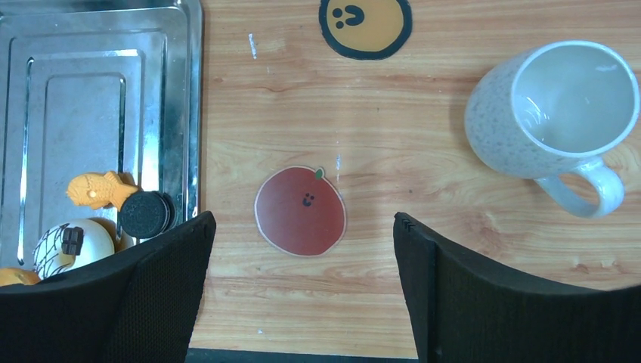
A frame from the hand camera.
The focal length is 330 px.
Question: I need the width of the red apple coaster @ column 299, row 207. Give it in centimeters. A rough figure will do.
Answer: 8

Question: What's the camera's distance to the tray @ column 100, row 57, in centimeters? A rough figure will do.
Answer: 33

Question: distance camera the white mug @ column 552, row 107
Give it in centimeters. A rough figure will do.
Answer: 28

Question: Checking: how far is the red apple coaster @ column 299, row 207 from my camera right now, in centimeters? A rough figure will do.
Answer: 31

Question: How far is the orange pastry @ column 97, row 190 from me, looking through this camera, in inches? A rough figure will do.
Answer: 12

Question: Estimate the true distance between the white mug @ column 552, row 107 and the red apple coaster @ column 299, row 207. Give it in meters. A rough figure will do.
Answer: 0.24

